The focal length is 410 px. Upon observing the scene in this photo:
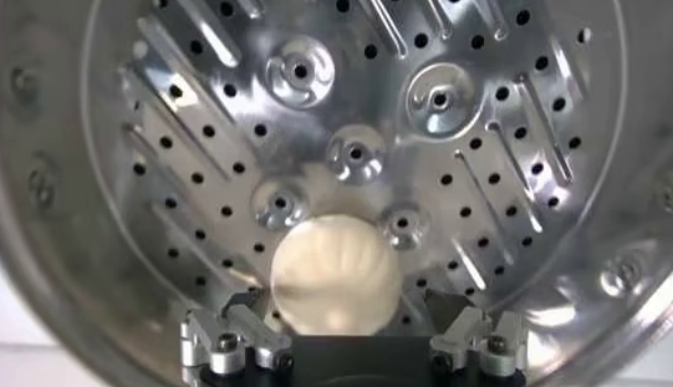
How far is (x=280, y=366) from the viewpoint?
0.480 feet

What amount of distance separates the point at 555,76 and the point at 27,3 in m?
0.231

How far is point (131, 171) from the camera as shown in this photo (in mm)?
220

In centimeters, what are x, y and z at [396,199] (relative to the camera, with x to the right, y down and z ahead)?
(3.4, 0.4, 23.6)

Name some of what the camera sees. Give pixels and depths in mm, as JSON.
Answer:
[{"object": "perforated tray", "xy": [487, 144], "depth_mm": 223}]

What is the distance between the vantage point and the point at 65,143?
0.184 metres

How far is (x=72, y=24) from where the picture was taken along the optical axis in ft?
0.553

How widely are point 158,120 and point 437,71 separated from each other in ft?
0.481

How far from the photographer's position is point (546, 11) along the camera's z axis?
0.654 ft

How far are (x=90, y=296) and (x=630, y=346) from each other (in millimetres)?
259

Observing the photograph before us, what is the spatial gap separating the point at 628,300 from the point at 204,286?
9.12 inches

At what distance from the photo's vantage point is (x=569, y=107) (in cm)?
21.8

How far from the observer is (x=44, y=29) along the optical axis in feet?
0.502

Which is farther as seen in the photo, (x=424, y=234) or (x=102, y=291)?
(x=424, y=234)

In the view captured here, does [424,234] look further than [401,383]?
Yes

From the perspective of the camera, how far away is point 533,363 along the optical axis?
21.7 cm

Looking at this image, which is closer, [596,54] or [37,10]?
[37,10]

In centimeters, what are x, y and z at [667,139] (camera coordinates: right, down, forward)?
(15.1, -2.4, 18.8)
